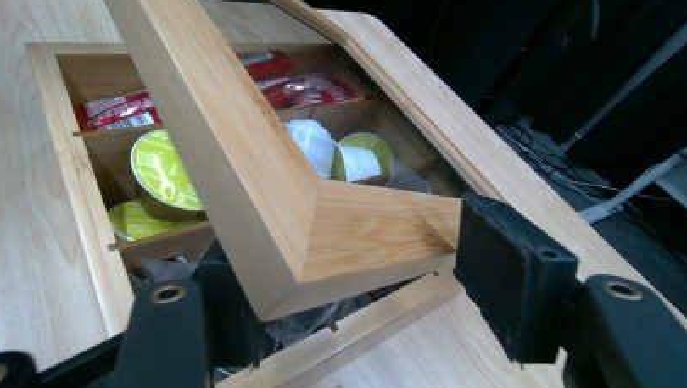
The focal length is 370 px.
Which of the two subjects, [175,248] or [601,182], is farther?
[601,182]

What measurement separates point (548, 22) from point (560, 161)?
0.83 meters

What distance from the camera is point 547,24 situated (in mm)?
1376

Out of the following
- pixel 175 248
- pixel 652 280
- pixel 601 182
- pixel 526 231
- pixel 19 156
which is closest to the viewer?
pixel 526 231

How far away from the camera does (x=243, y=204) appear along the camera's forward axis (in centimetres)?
7.2

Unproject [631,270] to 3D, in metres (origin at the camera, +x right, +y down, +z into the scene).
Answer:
(0.310, 0.082, 0.399)

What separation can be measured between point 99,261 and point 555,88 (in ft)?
7.41

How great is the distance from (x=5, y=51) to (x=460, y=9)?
1.49 meters

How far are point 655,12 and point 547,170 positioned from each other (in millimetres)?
776

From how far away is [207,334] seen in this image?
6.0 cm

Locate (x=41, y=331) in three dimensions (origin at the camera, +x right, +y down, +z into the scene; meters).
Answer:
(-0.153, 0.070, 0.183)

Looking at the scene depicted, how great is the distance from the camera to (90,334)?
7.44 inches

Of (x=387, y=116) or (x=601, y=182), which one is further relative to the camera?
(x=601, y=182)

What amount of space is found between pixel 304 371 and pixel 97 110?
0.678ft

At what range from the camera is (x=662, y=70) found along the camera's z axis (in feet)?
5.27

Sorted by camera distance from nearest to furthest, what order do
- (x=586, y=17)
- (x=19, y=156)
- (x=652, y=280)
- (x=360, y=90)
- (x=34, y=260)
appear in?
1. (x=34, y=260)
2. (x=19, y=156)
3. (x=360, y=90)
4. (x=586, y=17)
5. (x=652, y=280)

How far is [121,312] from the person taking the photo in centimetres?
13.4

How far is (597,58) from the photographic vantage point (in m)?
1.78

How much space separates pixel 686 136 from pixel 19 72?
2.22 meters

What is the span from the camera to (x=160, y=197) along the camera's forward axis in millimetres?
175

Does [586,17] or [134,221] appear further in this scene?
[586,17]

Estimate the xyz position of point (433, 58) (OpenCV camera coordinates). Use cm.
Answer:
(38.8, -58.8, 160.2)

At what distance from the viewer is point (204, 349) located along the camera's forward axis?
0.05 metres
